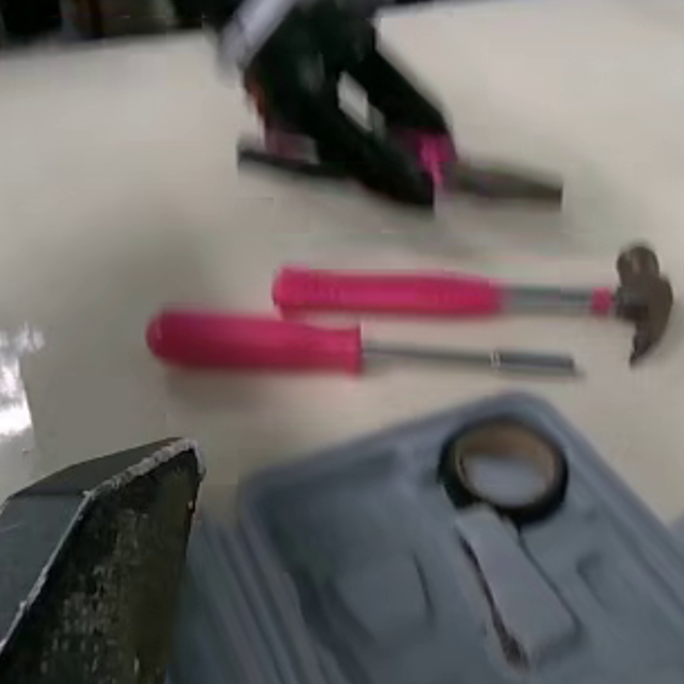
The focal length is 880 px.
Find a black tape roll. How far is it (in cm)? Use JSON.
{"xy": [503, 436], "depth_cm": 31.7}
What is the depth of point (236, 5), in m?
0.37
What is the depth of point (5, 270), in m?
0.42
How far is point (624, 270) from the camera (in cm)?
40.5
